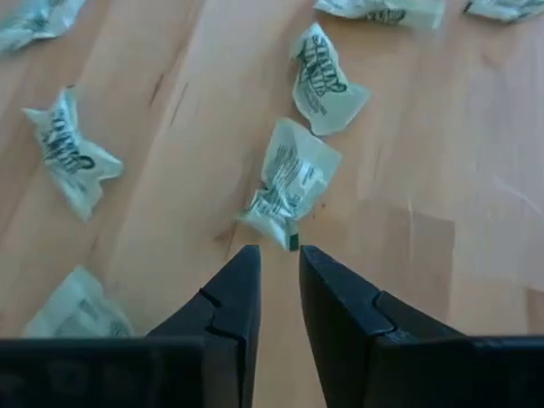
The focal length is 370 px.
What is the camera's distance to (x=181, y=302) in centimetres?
14.1

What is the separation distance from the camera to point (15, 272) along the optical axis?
0.455ft

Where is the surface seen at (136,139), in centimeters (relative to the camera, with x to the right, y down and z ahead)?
(-6.0, -2.8, 16.0)

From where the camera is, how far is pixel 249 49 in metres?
0.178

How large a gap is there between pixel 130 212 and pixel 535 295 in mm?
167

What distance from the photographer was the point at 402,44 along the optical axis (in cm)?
18.5

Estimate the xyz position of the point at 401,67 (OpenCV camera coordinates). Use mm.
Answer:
(63, -66, 181)

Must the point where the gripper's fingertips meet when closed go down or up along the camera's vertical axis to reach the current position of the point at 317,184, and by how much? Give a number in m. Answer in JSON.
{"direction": "up", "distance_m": 0.026}

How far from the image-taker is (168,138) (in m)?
0.161

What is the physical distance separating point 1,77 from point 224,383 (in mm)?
189

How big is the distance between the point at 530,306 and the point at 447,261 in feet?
0.118

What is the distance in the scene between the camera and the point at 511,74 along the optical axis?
18.4 cm

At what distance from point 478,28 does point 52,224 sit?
222 millimetres

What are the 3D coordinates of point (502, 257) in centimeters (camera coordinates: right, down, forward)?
(9.5, 2.2, 15.6)

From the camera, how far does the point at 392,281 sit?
0.491ft

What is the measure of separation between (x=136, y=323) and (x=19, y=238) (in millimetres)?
59

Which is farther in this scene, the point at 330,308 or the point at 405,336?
the point at 330,308

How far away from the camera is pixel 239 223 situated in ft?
0.499

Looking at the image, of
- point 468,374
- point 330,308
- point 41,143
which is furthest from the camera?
point 41,143

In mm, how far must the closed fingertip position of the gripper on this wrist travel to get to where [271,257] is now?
40

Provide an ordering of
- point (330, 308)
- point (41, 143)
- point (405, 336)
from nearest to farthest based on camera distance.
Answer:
point (405, 336)
point (330, 308)
point (41, 143)

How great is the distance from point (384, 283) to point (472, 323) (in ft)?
0.119

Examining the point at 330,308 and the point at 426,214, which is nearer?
the point at 330,308

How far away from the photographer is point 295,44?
0.564 feet

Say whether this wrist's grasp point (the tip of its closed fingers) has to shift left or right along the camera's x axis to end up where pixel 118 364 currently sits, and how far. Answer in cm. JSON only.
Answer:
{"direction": "left", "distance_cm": 2.0}

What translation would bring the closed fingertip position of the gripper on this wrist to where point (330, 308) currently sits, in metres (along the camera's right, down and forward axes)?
(0.008, 0.006, -0.026)

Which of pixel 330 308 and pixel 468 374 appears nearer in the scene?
pixel 468 374
